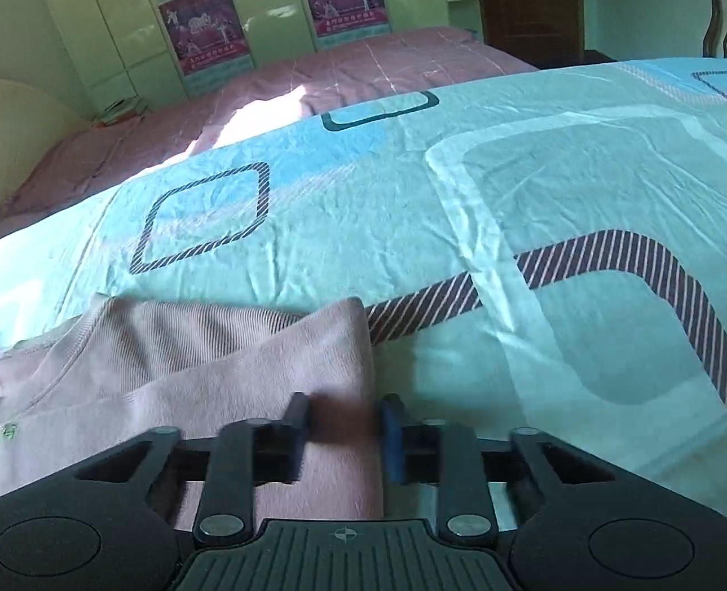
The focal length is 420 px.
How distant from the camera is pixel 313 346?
0.172 meters

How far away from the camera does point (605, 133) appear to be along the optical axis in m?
0.261

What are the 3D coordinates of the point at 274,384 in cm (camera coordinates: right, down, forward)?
(-3.7, 3.7, 16.9)

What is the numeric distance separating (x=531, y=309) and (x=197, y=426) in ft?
0.505

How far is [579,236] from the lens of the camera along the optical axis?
0.651 feet

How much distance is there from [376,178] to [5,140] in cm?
182.6

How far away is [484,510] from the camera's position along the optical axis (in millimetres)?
61

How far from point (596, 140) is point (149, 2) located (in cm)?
231.7

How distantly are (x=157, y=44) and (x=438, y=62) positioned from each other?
163.2 centimetres

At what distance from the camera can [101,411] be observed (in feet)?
0.582

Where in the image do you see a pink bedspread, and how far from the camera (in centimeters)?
[346,76], 115.8 centimeters

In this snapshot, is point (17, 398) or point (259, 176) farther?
point (259, 176)

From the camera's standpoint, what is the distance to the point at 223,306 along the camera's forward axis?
0.214 metres

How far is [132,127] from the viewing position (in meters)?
1.544

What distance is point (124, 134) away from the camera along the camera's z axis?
1509 millimetres

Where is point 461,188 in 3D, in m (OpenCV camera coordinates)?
(0.059, -0.064, 0.243)

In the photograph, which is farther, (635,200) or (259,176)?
(259,176)
